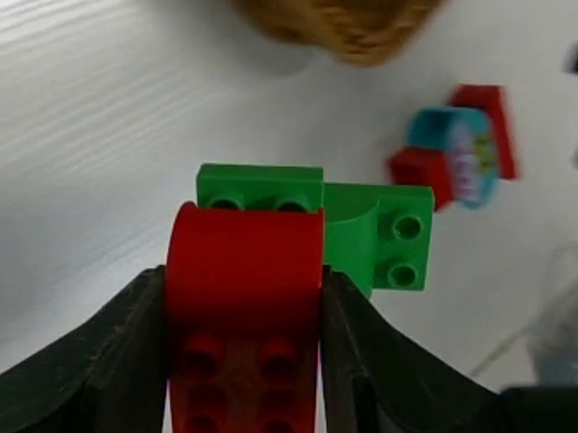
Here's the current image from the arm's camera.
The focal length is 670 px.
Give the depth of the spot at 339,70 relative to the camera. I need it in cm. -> 36.3 cm
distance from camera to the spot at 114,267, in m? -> 0.306 m
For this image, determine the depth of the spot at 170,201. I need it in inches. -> 12.5 in
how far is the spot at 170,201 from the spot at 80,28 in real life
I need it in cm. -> 8.8 cm
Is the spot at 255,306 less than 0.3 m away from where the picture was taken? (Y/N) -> Y
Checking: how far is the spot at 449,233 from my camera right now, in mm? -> 441 mm
